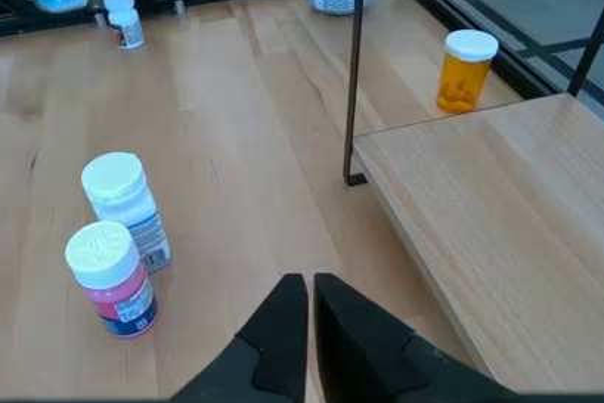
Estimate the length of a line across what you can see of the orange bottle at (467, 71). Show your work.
Real size ≈ 3.9 cm
Edges: (443, 68), (487, 75)
Apparent size = √((487 − 443)² + (75 − 68)²) = 45 px
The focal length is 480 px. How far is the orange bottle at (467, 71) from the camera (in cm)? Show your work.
Distance = focal length × real size / apparent size = 480 × 3.9 / 45 = 41.6 cm
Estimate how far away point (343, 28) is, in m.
0.593
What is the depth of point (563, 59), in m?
2.075
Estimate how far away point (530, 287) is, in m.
0.265
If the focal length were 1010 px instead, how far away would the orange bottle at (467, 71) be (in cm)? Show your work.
Distance = focal length × real size / apparent size = 1010 × 3.9 / 45 = 87.5 cm
